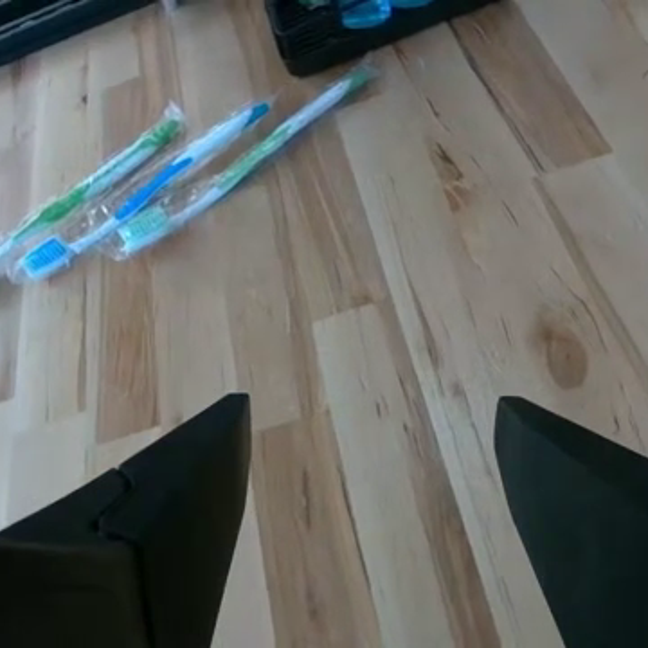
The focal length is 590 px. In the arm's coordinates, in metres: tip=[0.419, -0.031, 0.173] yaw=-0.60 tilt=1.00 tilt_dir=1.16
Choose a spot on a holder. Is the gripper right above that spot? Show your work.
Holder: pixel (317, 40)
Going straight down, the gripper lands at: (466, 594)
Error right in the image: about -0.045 m
Error up in the image: about 0.322 m
Image right, in the arm's axes = (cos(yaw), sin(yaw)) = (cos(-0.60), sin(-0.60)) = (0.825, -0.565)
Image up, in the arm's axes = (-sin(yaw), cos(yaw)) = (0.565, 0.825)
Move = error right * image right + error up * image up = -0.045 * (0.825, -0.565) + 0.322 * (0.565, 0.825) = (0.145, 0.291) m
Target = tip + move = (0.419, -0.031) + (0.145, 0.291) = (0.564, 0.260) m
Distance to move = sqrt(0.145^2 + 0.291^2) = 0.325 m
Lined up (within 0.02 m)? 0.325 >= 0.02, so no
